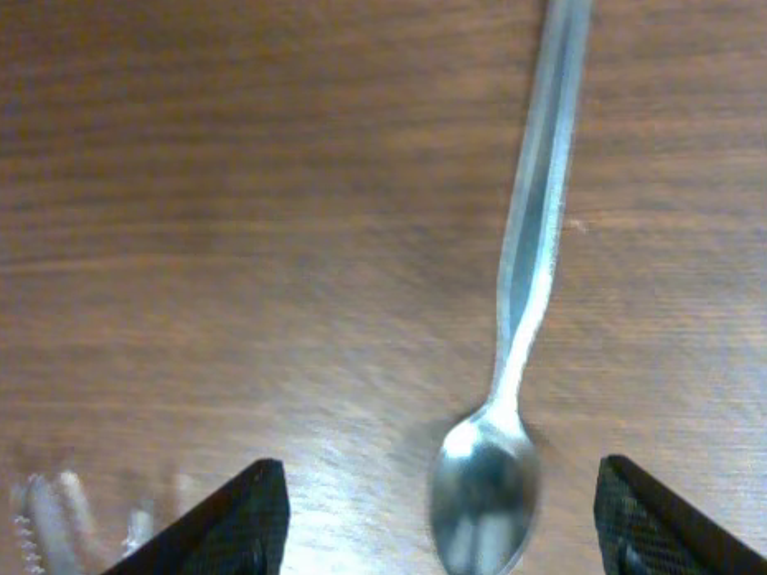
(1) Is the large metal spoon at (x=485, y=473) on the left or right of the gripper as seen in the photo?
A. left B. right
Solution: B
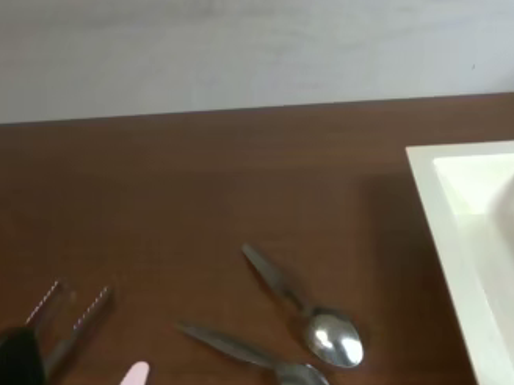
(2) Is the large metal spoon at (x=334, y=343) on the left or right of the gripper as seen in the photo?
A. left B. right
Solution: B
